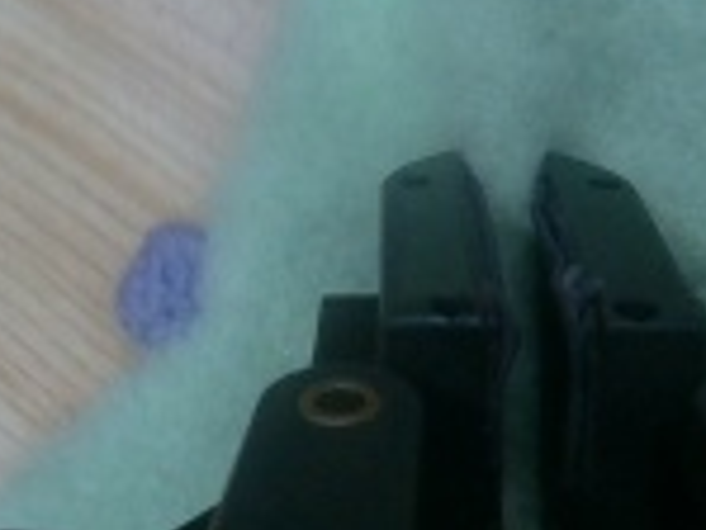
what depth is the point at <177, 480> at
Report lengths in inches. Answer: roughly 3.7 inches
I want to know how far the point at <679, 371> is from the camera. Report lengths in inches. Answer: roughly 2.8 inches
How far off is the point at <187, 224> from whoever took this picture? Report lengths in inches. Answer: roughly 4.9 inches
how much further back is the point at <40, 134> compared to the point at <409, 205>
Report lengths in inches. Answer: roughly 1.7 inches
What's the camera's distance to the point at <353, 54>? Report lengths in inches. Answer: roughly 3.9 inches
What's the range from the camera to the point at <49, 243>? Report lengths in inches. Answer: roughly 4.9 inches
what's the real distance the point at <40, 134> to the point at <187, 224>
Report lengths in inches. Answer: roughly 0.9 inches
